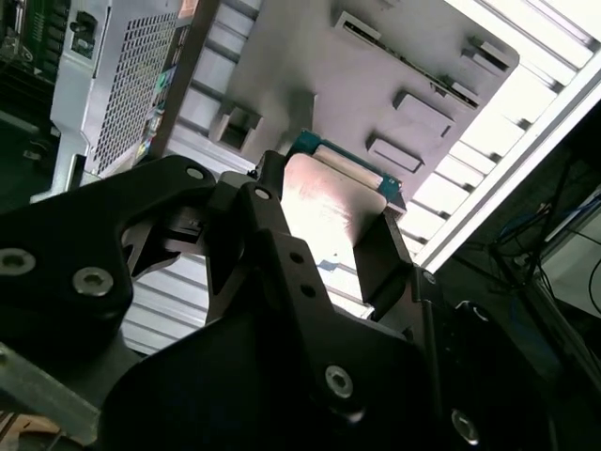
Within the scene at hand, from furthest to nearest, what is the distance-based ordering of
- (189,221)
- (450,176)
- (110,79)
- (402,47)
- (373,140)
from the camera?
(450,176), (373,140), (402,47), (110,79), (189,221)

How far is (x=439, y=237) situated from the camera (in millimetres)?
433

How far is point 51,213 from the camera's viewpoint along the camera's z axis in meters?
0.074

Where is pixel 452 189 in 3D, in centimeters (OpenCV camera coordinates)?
(16.5, -3.6, 40.0)

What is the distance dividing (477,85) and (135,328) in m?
0.525

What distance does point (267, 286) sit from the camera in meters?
0.083

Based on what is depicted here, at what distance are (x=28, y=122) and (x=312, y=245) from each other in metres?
0.348

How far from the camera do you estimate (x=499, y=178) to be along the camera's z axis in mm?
390

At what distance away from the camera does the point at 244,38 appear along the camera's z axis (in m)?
0.327

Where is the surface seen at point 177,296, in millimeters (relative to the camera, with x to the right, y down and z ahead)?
(-164, 99, 498)

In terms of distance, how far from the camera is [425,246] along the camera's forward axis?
44.1cm

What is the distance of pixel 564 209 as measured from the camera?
1301mm

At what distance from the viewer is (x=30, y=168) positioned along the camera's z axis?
1.022ft

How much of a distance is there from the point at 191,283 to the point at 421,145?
32.6cm

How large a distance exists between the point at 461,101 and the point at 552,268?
1289mm

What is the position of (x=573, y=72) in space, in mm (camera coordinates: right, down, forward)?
(246, -135, 330)

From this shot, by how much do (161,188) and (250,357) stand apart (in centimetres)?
5.1

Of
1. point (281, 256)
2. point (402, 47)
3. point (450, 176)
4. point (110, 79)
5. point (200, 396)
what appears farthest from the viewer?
point (450, 176)

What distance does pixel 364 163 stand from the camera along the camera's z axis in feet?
0.474

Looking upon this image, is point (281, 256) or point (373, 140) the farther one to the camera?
point (373, 140)

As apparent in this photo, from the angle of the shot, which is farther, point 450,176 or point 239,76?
point 450,176

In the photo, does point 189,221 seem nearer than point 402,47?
Yes

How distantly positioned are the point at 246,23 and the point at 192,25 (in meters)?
0.046
